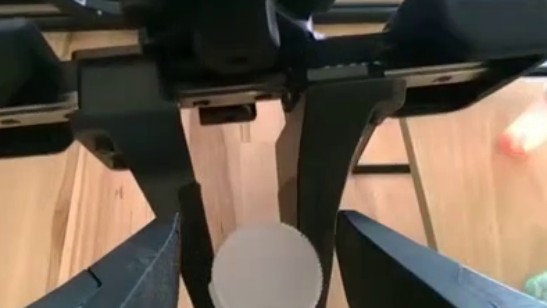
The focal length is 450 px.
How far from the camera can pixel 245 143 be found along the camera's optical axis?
19.28 inches

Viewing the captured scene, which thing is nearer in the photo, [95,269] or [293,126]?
[95,269]

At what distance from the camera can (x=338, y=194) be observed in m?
0.143

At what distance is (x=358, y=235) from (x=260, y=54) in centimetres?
5.9

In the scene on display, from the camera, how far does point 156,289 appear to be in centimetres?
7.5

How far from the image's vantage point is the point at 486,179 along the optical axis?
32.2 centimetres

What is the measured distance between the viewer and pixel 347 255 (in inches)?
3.98

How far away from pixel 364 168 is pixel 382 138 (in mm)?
45

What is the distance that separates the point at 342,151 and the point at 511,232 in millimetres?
217

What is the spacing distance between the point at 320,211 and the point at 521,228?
0.722 feet

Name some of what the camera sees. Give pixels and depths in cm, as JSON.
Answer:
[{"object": "white cap", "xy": [263, 276], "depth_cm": 10.5}]

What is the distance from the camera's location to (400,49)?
0.472 ft

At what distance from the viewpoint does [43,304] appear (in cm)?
5.9

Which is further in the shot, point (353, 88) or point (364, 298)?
point (353, 88)

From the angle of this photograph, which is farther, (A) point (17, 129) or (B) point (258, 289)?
(A) point (17, 129)

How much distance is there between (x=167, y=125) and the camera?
0.390ft

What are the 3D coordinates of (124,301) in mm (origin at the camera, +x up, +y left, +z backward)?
(-20, 21, -60)

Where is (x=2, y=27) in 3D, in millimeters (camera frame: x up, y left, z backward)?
(32, 69, -106)
